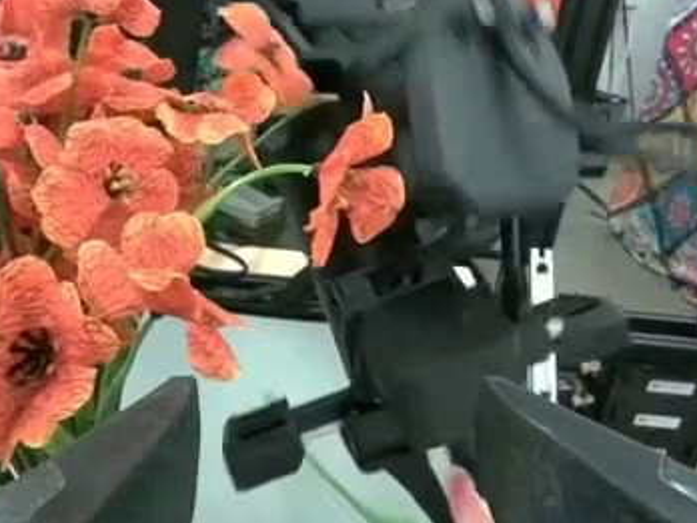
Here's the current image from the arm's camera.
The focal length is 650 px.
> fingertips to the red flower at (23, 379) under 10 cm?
yes
